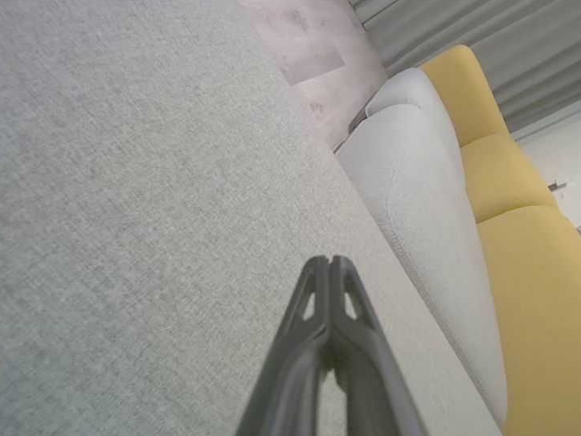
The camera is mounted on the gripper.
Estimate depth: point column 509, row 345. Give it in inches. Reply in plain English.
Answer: Seen from the camera, point column 509, row 345 lies at a depth of 38 in.
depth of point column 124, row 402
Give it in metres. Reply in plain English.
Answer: The camera sees point column 124, row 402 at a depth of 0.13 m.
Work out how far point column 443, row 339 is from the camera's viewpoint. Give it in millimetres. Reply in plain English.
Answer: The range from the camera to point column 443, row 339 is 444 mm.
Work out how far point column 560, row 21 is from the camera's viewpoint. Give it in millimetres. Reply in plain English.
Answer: The camera is separated from point column 560, row 21 by 2930 mm.
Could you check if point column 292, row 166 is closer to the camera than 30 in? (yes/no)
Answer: Yes
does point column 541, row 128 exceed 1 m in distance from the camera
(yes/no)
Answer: Yes
